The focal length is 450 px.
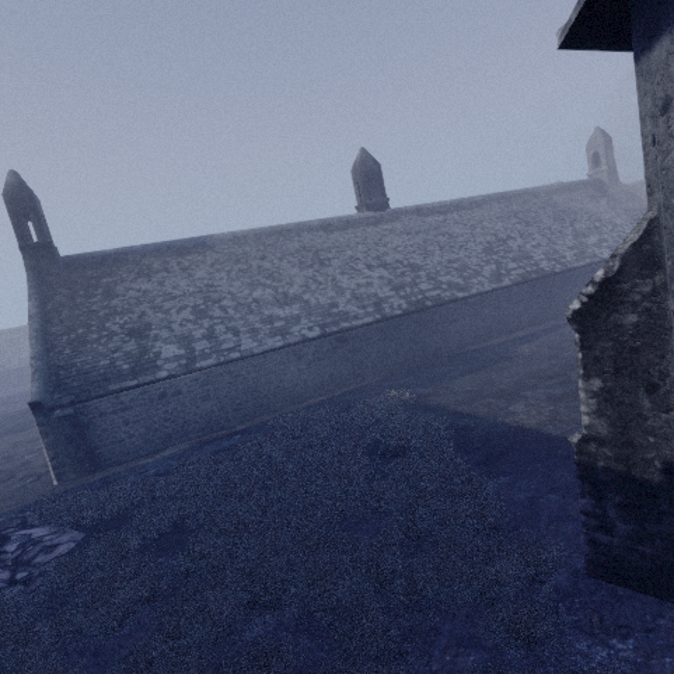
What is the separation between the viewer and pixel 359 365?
22.3 meters

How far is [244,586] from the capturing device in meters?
7.66

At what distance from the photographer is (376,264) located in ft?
84.7

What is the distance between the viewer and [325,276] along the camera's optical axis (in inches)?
958

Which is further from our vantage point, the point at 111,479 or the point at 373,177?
the point at 373,177

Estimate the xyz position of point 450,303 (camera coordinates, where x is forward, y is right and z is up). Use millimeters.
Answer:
(24287, 6217, 1787)

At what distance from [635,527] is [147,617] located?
814cm

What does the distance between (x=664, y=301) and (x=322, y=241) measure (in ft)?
75.1

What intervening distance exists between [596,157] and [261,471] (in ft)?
135

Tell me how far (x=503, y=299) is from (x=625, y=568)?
21.5 metres

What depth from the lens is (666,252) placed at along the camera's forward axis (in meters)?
4.83

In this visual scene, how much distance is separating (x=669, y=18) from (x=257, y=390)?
18.2 meters

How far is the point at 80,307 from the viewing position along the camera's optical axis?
20.6 meters

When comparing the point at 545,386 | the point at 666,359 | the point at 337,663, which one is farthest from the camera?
the point at 545,386

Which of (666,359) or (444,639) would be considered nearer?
(666,359)

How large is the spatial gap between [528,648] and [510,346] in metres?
19.2

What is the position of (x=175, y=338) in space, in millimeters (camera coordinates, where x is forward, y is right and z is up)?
(19999, -7026, -107)

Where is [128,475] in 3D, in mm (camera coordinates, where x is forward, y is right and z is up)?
(16152, -7455, -5006)

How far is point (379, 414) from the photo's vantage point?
16119 mm

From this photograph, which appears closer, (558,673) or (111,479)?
(558,673)

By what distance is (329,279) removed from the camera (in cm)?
2420

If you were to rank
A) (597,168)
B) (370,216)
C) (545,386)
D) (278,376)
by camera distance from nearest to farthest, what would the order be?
(545,386) < (278,376) < (370,216) < (597,168)

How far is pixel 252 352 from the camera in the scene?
1995 cm
